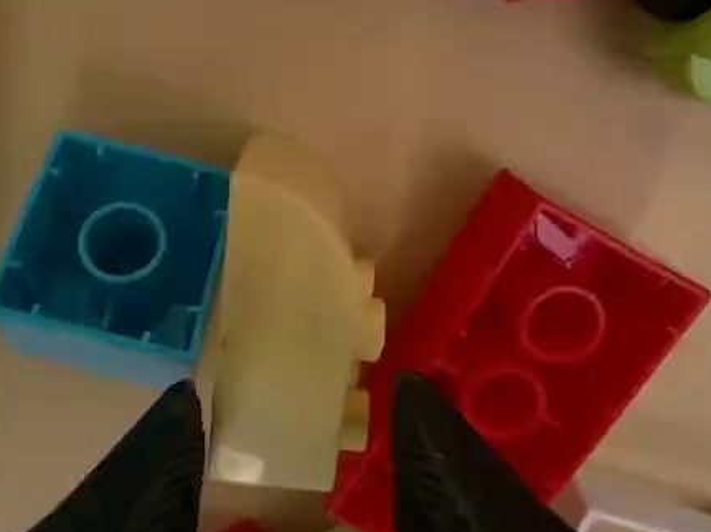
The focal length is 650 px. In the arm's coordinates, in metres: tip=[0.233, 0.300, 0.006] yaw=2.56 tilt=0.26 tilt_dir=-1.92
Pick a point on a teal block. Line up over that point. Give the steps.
Teal block: pixel (121, 244)
Spot straight below the gripper: (299, 410)
Offset right in the image ~ -0.031 m
Offset up in the image ~ 0.020 m
Image right, in the arm's axes = (cos(yaw), sin(yaw)) = (cos(2.56), sin(2.56)) = (-0.836, 0.549)
Image up, in the arm's axes = (-sin(yaw), cos(yaw)) = (-0.549, -0.836)
Move = offset right * image right + offset up * image up = -0.031 * (-0.836, 0.549) + 0.020 * (-0.549, -0.836) = (0.015, -0.034) m
Goal = tip + move = (0.233, 0.300) + (0.015, -0.034) = (0.248, 0.266) m
Length of the move = sqrt(0.015**2 + (-0.034)**2) = 0.037 m
Lined up before moving (within 0.02 m)? 0.037 >= 0.02, so no
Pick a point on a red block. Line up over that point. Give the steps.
Red block: pixel (546, 336)
Spot straight below the gripper: (299, 410)
Offset right in the image ~ 0.039 m
Offset up in the image ~ 0.006 m
Image right, in the arm's axes = (cos(yaw), sin(yaw)) = (cos(2.56), sin(2.56)) = (-0.836, 0.549)
Image up, in the arm's axes = (-sin(yaw), cos(yaw)) = (-0.549, -0.836)
Move = offset right * image right + offset up * image up = 0.039 * (-0.836, 0.549) + 0.006 * (-0.549, -0.836) = (-0.036, 0.016) m
Goal = tip + move = (0.233, 0.300) + (-0.036, 0.016) = (0.197, 0.316) m
Length of the move = sqrt((-0.036)**2 + 0.016**2) = 0.039 m
Lined up before moving (within 0.02 m)? 0.039 >= 0.02, so no
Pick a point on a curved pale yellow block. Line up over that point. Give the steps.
Curved pale yellow block: pixel (286, 312)
Spot straight below the gripper: (299, 410)
Offset right in the image ~ -0.002 m
Offset up in the image ~ 0.016 m
Image right, in the arm's axes = (cos(yaw), sin(yaw)) = (cos(2.56), sin(2.56)) = (-0.836, 0.549)
Image up, in the arm's axes = (-sin(yaw), cos(yaw)) = (-0.549, -0.836)
Move = offset right * image right + offset up * image up = -0.002 * (-0.836, 0.549) + 0.016 * (-0.549, -0.836) = (-0.007, -0.014) m
Goal = tip + move = (0.233, 0.300) + (-0.007, -0.014) = (0.226, 0.286) m
Length of the move = sqrt((-0.007)**2 + (-0.014)**2) = 0.016 m
Lined up before moving (within 0.02 m)? 0.016 < 0.02, so yes
